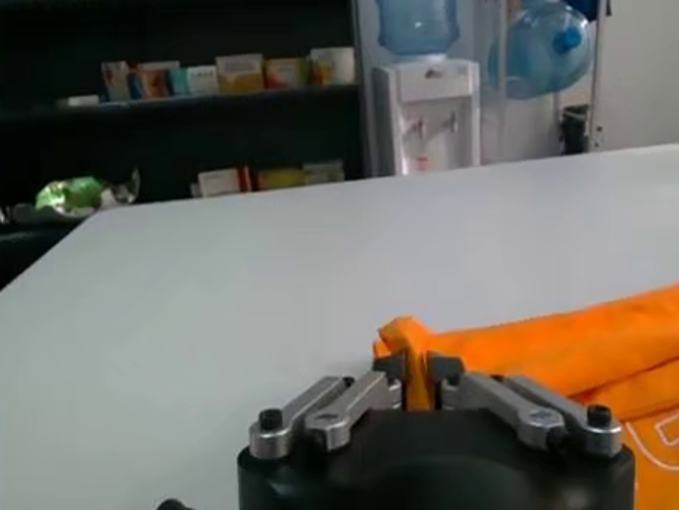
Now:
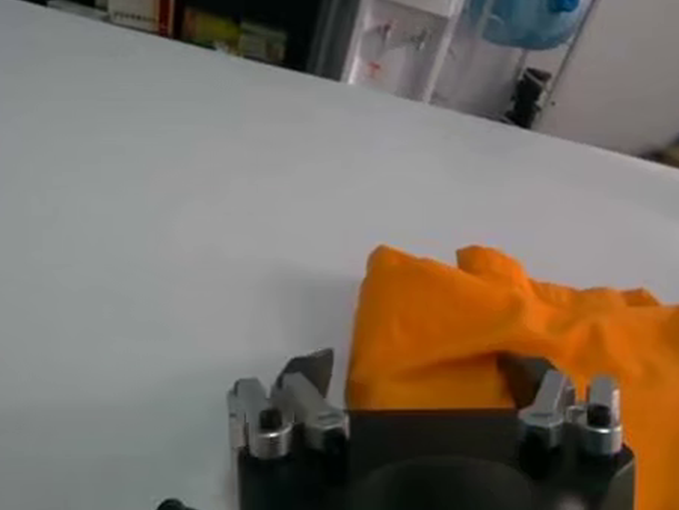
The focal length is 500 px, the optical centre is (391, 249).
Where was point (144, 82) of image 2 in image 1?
[227, 227]
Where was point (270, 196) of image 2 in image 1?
[327, 271]
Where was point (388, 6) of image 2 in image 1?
[415, 106]
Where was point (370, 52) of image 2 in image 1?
[413, 149]
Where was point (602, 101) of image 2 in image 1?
[652, 108]
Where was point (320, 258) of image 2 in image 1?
[369, 300]
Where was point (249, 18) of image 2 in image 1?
[309, 161]
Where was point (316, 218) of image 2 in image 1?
[363, 275]
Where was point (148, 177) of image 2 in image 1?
[240, 284]
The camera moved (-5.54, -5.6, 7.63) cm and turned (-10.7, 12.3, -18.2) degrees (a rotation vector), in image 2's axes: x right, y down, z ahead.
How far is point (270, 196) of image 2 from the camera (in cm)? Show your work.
In image 1: (327, 271)
Lens distortion: small
Without the rotation = (327, 271) rotated by (10.7, -12.3, 18.2) degrees = (224, 137)
Shift in y = 137 - 196 = -59 px
Pixels from centre = 137 - 249 = -112 px
Depth = (focal length * move down - pixels from centre * move ahead) / shift = (500 * (-5.6) - (-112) * 7.63) / (-59) = (-2800 - (-854.56)) / (-59) = -1945.44 / (-59) = 33.0 cm
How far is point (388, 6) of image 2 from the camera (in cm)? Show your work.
In image 1: (415, 106)
Lens distortion: small
Without the rotation = (415, 106) rotated by (10.7, -12.3, 18.2) degrees = (369, -3)
Shift in x = 369 - 388 = -19 px
Pixels from centre = 369 - 391 = -22 px
Depth = (focal length * move right - pixels from centre * move ahead) / shift = (500 * (-5.54) - (-22) * 7.63) / (-19) = (-2770 - (-167.86)) / (-19) = -2602.14 / (-19) = 137.0 cm
